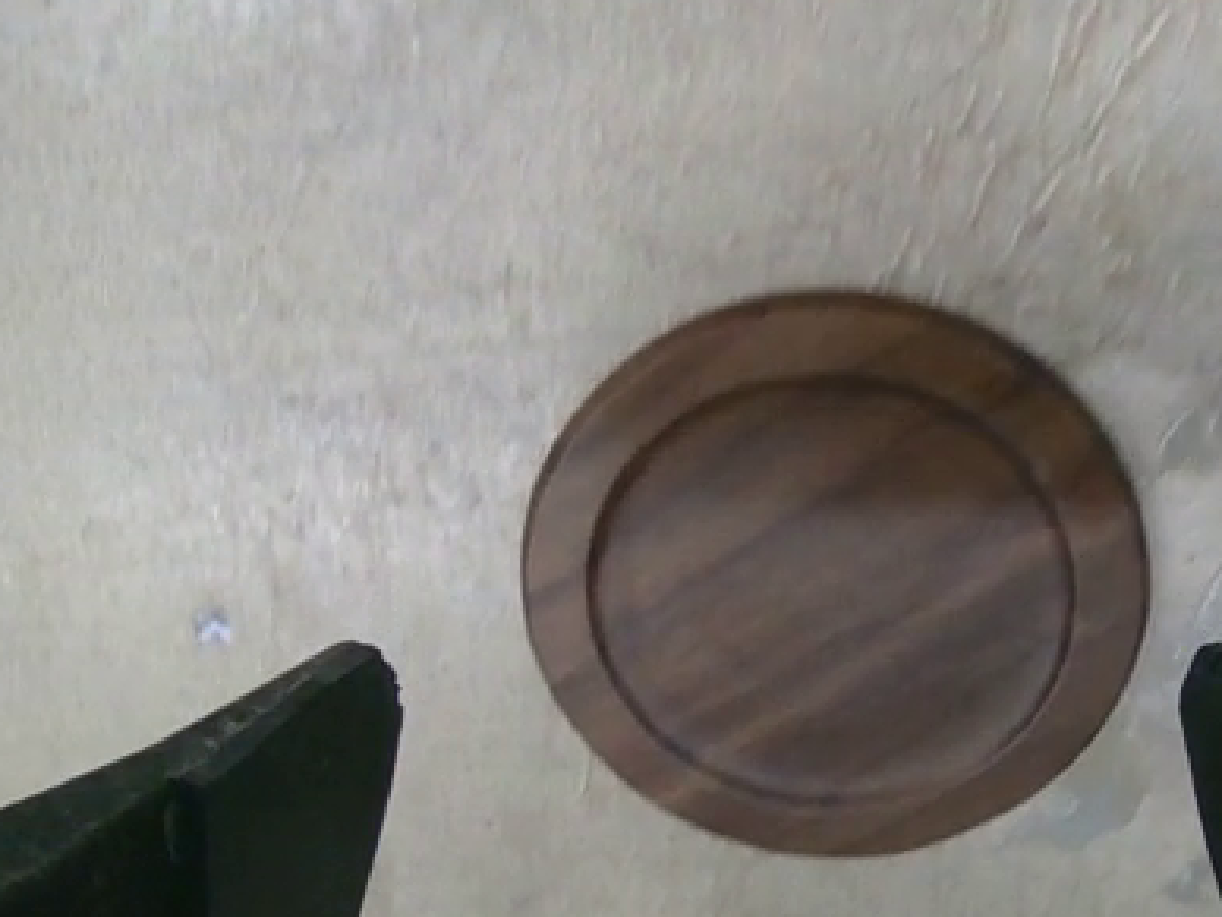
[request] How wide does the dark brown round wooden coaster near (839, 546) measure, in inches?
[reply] 3.5
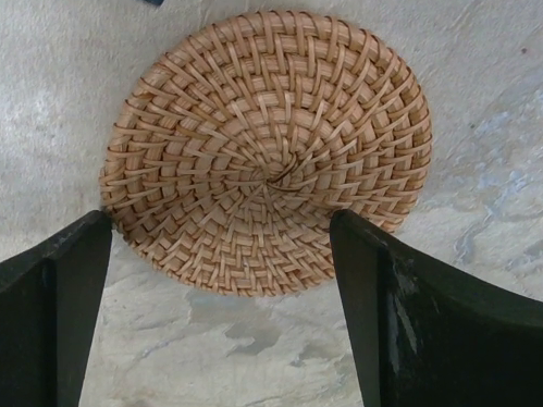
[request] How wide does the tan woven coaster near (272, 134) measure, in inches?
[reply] 3.8
